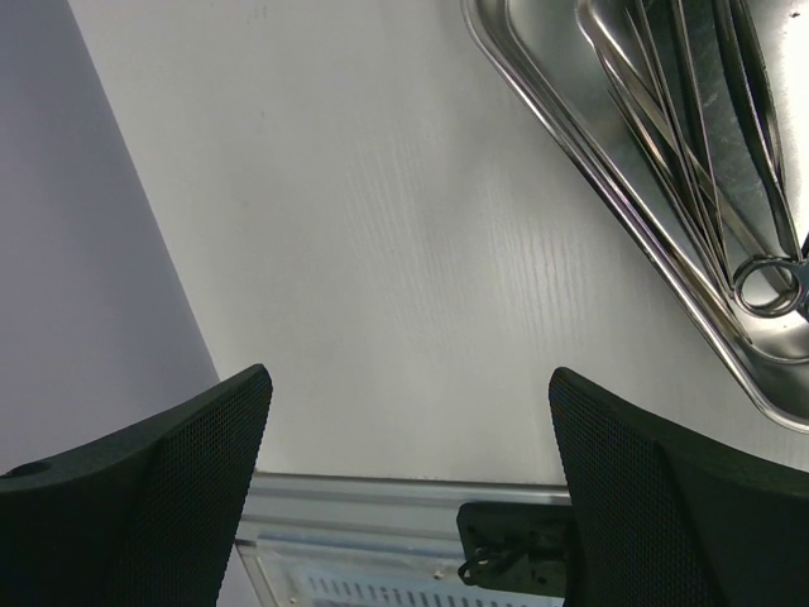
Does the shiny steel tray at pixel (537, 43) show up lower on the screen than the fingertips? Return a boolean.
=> False
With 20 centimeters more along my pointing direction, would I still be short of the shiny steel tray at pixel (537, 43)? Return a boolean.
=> False
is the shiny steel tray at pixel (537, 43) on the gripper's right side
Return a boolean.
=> True
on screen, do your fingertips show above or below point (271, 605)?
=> Above
